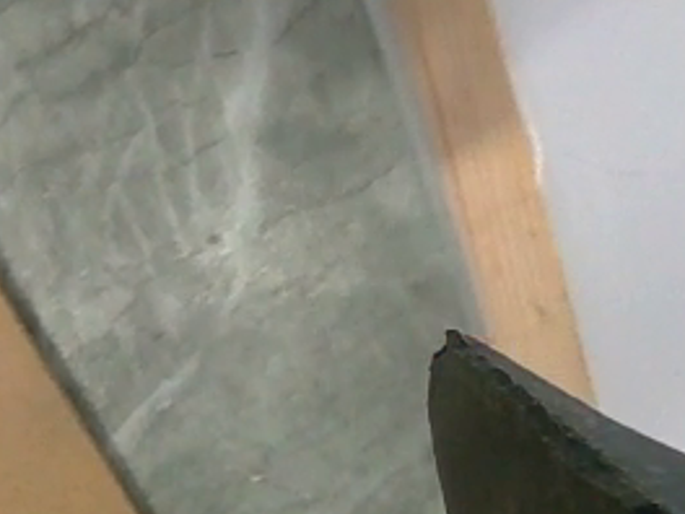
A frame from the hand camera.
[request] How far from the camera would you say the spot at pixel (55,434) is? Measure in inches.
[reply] It's 8.2 inches away.
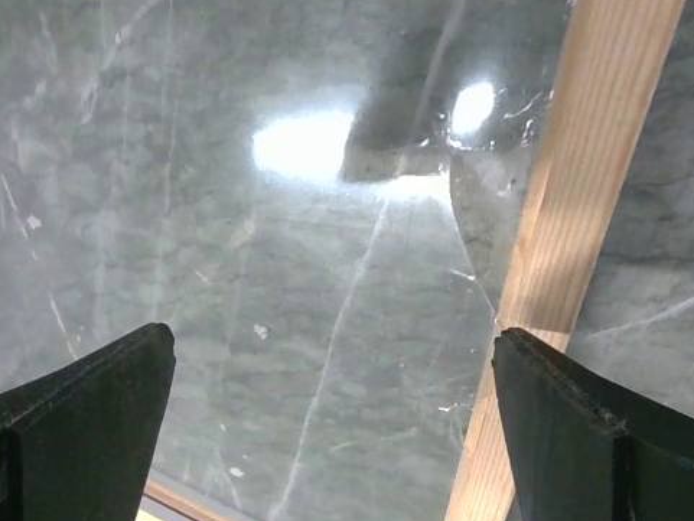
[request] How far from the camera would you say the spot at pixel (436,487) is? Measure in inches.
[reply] It's 9.2 inches away.
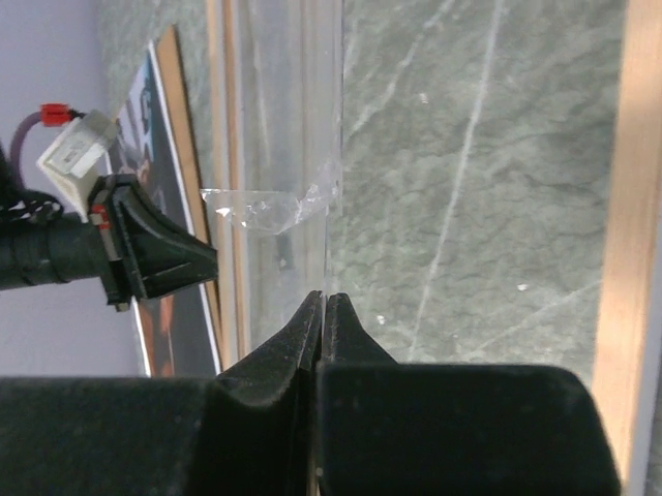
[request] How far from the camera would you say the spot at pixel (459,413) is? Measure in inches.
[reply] It's 1.2 inches away.
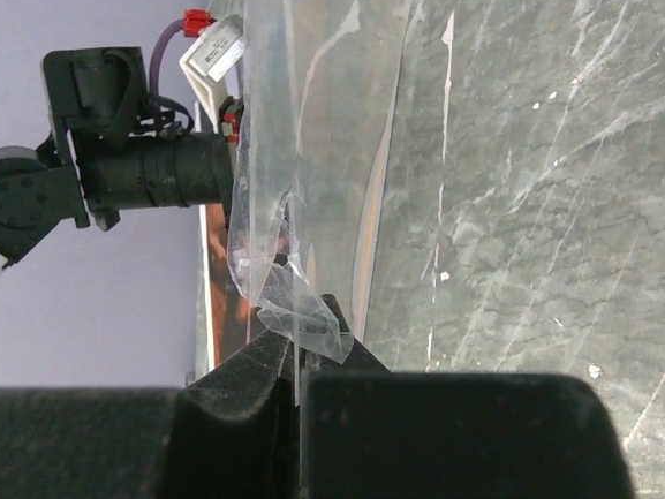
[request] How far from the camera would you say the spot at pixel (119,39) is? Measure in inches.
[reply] It's 27.1 inches away.
